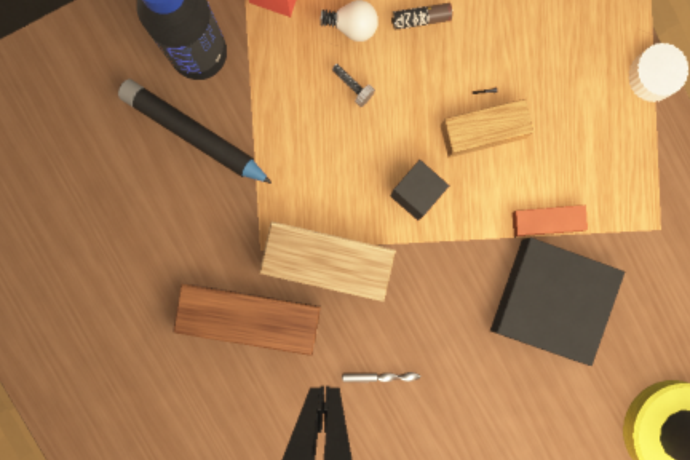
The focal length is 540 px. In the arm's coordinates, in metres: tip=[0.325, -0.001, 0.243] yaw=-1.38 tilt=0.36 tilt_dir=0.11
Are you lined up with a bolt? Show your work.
Bolt: at (353, 85)
Spot straight below the gripper: (333, 332)
Offset right in the image ≈ 0.017 m
Offset up in the image ≈ 0.209 m
Image right, in the arm's axes = (cos(yaw), sin(yaw)) = (cos(-1.38), sin(-1.38)) = (0.190, -0.982)
Image up, in the arm's axes = (-sin(yaw), cos(yaw)) = (0.982, 0.190)
Move = offset right · image right + offset up · image up = 0.017 · (0.190, -0.982) + 0.209 · (0.982, 0.190) = (0.208, 0.023) m
Goal = tip + move = (0.325, -0.001) + (0.208, 0.023) = (0.533, 0.022) m
Length of the move = √(0.208² + 0.023²) = 0.209 m
Lined up (within 0.02 m)? 0.209 ≥ 0.02, so no
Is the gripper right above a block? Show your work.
Block: at (326, 261)
Spot straight below the gripper: (333, 332)
Offset right in the image ≈ -0.005 m
Offset up in the image ≈ 0.059 m
Image right, in the arm's axes = (cos(yaw), sin(yaw)) = (cos(-1.38), sin(-1.38)) = (0.190, -0.982)
Image up, in the arm's axes = (-sin(yaw), cos(yaw)) = (0.982, 0.190)
Move = offset right · image right + offset up · image up = -0.005 · (0.190, -0.982) + 0.059 · (0.982, 0.190) = (0.057, 0.016) m
Goal = tip + move = (0.325, -0.001) + (0.057, 0.016) = (0.382, 0.015) m
Length of the move = √(0.057² + 0.016²) = 0.059 m
Lined up (within 0.02 m)? 0.059 ≥ 0.02, so no
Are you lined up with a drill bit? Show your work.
Drill bit: at (379, 377)
Spot straight below the gripper: (333, 332)
Offset right in the image ≈ 0.040 m
Offset up in the image ≈ -0.039 m
Image right, in the arm's axes = (cos(yaw), sin(yaw)) = (cos(-1.38), sin(-1.38)) = (0.190, -0.982)
Image up, in the arm's axes = (-sin(yaw), cos(yaw)) = (0.982, 0.190)
Move = offset right · image right + offset up · image up = 0.040 · (0.190, -0.982) + (-0.039) · (0.982, 0.190) = (-0.031, -0.047) m
Goal = tip + move = (0.325, -0.001) + (-0.031, -0.047) = (0.294, -0.048) m
Length of the move = √((-0.031)² + (-0.047)²) = 0.056 m
Lined up (within 0.02 m)? 0.056 ≥ 0.02, so no
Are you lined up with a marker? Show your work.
Marker: at (190, 131)
Spot straight below the gripper: (333, 332)
Offset right in the image ≈ -0.117 m
Offset up in the image ≈ 0.166 m
Image right, in the arm's axes = (cos(yaw), sin(yaw)) = (cos(-1.38), sin(-1.38)) = (0.190, -0.982)
Image up, in the arm's axes = (-sin(yaw), cos(yaw)) = (0.982, 0.190)
Move = offset right · image right + offset up · image up = -0.117 · (0.190, -0.982) + 0.166 · (0.982, 0.190) = (0.141, 0.146) m
Goal = tip + move = (0.325, -0.001) + (0.141, 0.146) = (0.466, 0.145) m
Length of the move = √(0.141² + 0.146²) = 0.203 m
Lined up (within 0.02 m)? 0.203 ≥ 0.02, so no
